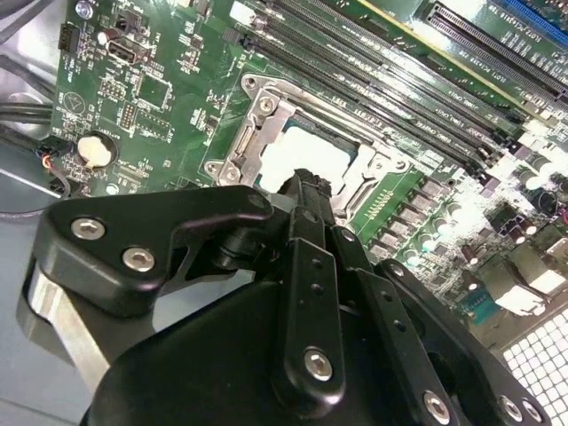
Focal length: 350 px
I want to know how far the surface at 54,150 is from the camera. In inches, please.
Around 7.9 inches.
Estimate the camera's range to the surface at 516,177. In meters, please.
Around 0.197 meters.
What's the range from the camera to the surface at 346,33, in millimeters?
Around 164 millimeters.
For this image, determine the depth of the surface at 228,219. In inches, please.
Around 3.8 inches.
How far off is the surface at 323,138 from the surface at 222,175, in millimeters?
Around 63 millimeters.
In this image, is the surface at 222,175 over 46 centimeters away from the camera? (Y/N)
N.
